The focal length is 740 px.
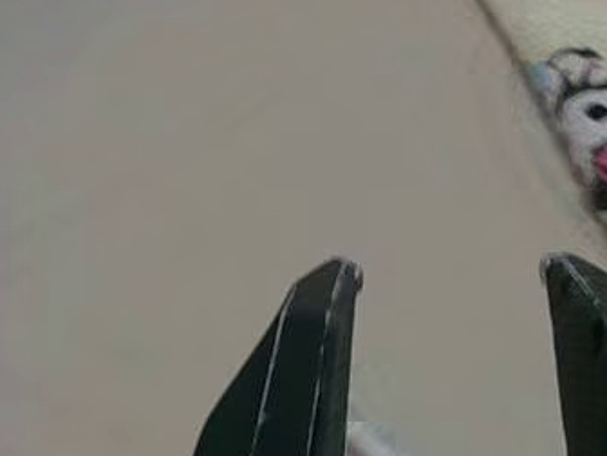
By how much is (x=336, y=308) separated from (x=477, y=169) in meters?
0.558

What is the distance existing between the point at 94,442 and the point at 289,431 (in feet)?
1.469

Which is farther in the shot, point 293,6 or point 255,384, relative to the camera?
point 293,6

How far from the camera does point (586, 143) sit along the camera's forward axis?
58.7cm

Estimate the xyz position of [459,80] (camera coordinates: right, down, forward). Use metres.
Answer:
(0.158, -0.149, 0.721)

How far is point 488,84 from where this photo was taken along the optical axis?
71.3 centimetres

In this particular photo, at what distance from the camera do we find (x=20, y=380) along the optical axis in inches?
20.77

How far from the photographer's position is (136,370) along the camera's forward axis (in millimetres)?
524

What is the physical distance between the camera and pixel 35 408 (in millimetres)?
513

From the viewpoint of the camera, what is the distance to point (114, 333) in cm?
54.6

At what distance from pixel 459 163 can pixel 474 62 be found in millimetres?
163

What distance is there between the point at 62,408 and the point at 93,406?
0.064 feet

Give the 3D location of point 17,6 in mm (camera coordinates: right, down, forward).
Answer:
(-321, -251, 855)

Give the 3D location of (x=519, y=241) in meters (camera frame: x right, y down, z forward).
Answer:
(0.170, 0.011, 0.566)

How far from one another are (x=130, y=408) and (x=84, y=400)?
0.108 feet

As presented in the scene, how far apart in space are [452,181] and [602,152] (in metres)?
0.127

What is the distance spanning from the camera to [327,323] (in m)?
0.089

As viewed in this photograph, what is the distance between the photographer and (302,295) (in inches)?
3.79

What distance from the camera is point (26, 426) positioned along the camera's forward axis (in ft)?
1.654
